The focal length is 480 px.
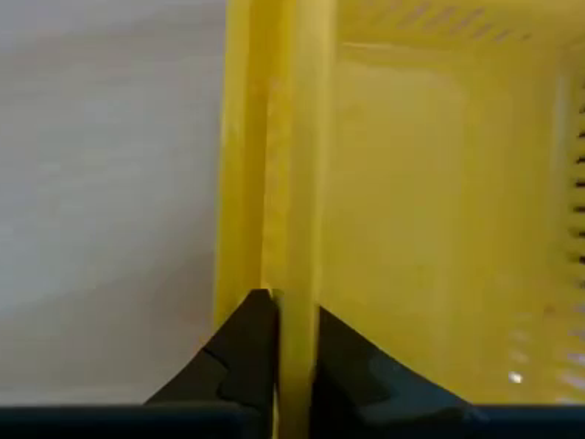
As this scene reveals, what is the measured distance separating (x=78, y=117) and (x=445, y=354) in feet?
0.469

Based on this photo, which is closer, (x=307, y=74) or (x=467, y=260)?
(x=307, y=74)

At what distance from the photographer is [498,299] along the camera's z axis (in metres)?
0.166

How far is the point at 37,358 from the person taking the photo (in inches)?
5.85

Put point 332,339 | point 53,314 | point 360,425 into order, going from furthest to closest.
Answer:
1. point 53,314
2. point 332,339
3. point 360,425

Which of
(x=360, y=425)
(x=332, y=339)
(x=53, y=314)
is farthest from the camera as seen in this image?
(x=53, y=314)

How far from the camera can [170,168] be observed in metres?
0.157

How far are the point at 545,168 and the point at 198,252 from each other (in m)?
0.117

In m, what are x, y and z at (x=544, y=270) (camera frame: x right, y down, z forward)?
(0.081, 0.017, 0.167)

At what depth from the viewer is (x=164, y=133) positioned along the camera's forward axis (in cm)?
15.6

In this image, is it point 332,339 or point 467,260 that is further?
point 467,260

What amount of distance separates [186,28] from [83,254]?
83 mm

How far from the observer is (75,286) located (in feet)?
0.495

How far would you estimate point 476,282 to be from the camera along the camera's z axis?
164mm

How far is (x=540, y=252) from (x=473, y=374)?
0.150ft

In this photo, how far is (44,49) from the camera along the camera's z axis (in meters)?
0.148

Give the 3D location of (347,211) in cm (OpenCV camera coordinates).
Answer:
(1.6, -0.2, 15.0)

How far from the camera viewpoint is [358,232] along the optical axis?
0.151 metres

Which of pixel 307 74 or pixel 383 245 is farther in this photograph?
pixel 383 245

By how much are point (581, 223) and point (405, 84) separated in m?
0.071

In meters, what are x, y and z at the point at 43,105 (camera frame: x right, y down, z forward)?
(-0.082, -0.038, 0.148)

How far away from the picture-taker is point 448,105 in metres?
0.157

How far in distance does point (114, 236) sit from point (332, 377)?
0.356ft
